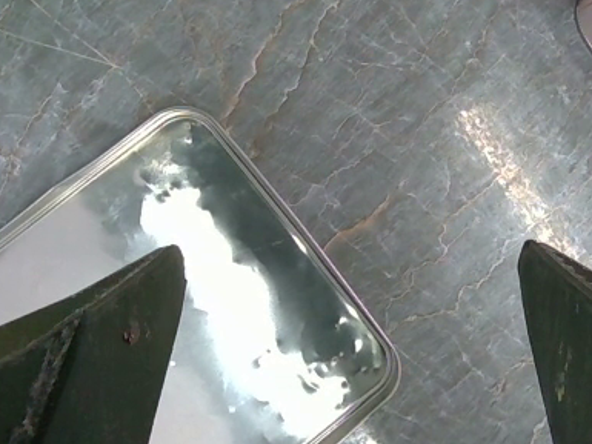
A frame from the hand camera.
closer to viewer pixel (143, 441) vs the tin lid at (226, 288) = pixel (143, 441)
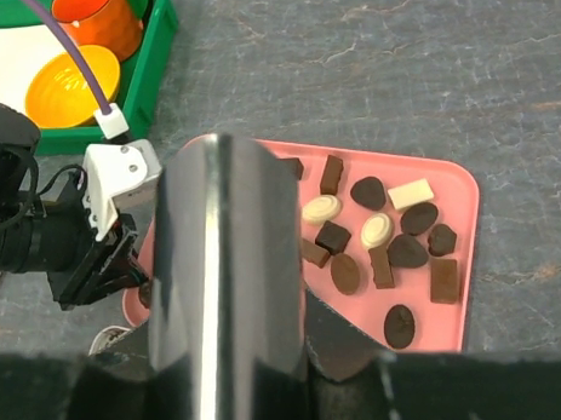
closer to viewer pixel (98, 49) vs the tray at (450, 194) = the tray at (450, 194)
